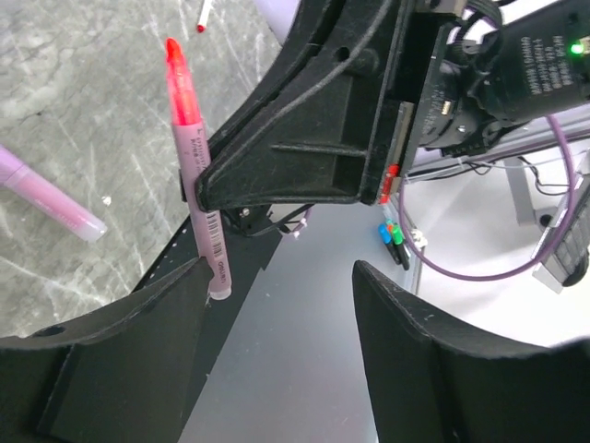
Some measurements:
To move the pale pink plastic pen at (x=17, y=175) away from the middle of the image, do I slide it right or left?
left
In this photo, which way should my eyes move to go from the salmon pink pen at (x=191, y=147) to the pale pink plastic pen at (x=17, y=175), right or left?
left
